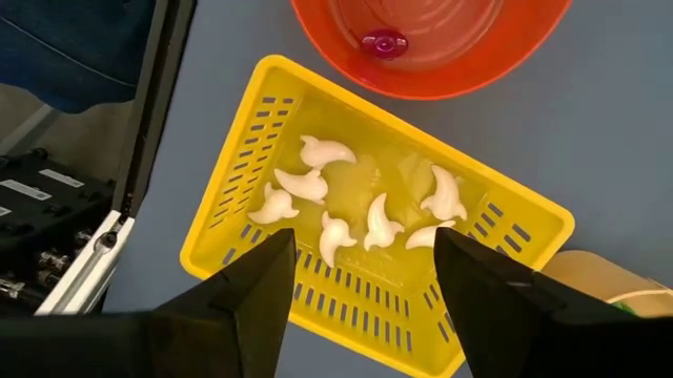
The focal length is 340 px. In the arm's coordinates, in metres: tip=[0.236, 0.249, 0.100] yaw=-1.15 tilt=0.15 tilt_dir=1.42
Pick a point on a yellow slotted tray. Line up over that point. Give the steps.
Yellow slotted tray: at (242, 227)
Going straight down, the gripper lands at: (374, 175)
Error right in the image ≈ -0.077 m
Error up in the image ≈ -0.031 m
Image right, in the arm's axes = (cos(yaw), sin(yaw)) = (cos(-1.15), sin(-1.15)) = (0.408, -0.913)
Image up, in the arm's axes = (-sin(yaw), cos(yaw)) = (0.913, 0.408)
Move = error right * image right + error up * image up = -0.077 * (0.408, -0.913) + (-0.031) * (0.913, 0.408) = (-0.060, 0.058) m
Goal = tip + move = (0.236, 0.249) + (-0.060, 0.058) = (0.176, 0.307) m
Distance to move = sqrt((-0.060)^2 + 0.058^2) = 0.083 m
Already lined up (within 0.02 m)? 0.083 >= 0.02, so no
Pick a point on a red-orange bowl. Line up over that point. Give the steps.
Red-orange bowl: at (505, 63)
Going straight down, the gripper lands at: (374, 175)
Error right in the image ≈ 0.053 m
Error up in the image ≈ 0.060 m
Image right, in the arm's axes = (cos(yaw), sin(yaw)) = (cos(-1.15), sin(-1.15)) = (0.408, -0.913)
Image up, in the arm's axes = (-sin(yaw), cos(yaw)) = (0.913, 0.408)
Move = error right * image right + error up * image up = 0.053 * (0.408, -0.913) + 0.060 * (0.913, 0.408) = (0.076, -0.024) m
Goal = tip + move = (0.236, 0.249) + (0.076, -0.024) = (0.312, 0.225) m
Distance to move = sqrt(0.076^2 + (-0.024)^2) = 0.080 m
Already lined up (within 0.02 m)? 0.080 >= 0.02, so no
